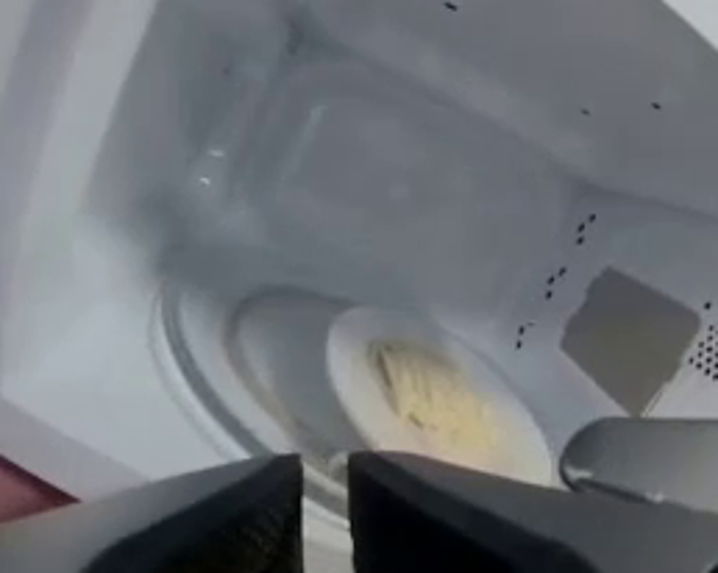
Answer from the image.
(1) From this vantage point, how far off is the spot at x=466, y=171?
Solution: 348 mm
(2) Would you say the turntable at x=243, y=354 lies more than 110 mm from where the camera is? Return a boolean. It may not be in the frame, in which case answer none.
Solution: true
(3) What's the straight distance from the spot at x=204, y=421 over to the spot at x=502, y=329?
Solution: 315 mm
